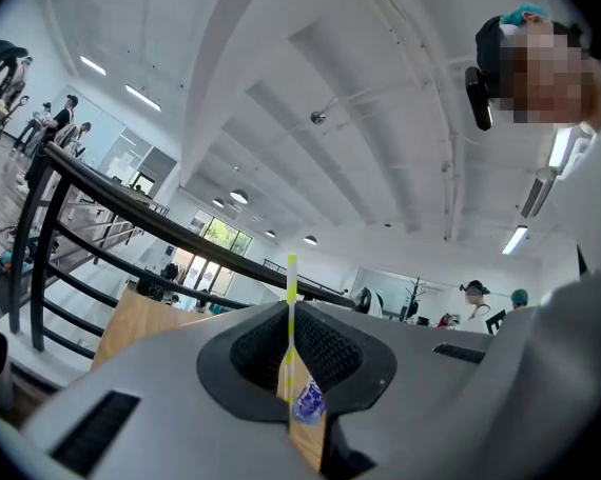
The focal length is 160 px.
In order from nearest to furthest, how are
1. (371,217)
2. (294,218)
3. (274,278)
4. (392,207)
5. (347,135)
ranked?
(274,278)
(347,135)
(392,207)
(371,217)
(294,218)

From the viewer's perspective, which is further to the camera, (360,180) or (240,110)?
(360,180)

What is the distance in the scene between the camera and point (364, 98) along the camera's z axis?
2.13 metres

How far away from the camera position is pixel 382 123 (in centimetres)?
246.3

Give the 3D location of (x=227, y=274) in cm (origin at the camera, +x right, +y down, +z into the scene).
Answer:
(-329.7, 159.8, 675.4)

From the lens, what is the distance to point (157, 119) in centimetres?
269.9

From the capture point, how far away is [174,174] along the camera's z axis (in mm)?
3951

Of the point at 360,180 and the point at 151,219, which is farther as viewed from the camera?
the point at 360,180

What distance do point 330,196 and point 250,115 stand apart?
141.72 inches

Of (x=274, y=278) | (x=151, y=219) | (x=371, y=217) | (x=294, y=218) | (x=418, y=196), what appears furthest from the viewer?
(x=294, y=218)

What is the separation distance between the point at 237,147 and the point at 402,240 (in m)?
6.74

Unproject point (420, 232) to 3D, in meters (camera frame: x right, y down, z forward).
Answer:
(4.494, -0.230, 5.272)

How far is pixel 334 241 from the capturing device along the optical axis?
710.8 cm

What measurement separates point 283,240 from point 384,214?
190.83 inches

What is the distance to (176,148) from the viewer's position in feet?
11.68

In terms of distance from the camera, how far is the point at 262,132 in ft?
12.23

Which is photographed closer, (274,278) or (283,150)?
(274,278)

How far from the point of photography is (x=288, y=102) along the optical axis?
2.79 meters

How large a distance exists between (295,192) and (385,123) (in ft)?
12.43

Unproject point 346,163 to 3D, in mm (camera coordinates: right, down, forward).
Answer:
(1245, -2017, 3900)

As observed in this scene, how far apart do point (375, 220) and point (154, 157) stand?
313.28 inches

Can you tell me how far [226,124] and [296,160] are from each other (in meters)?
2.40

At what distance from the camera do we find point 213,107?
5.550 feet
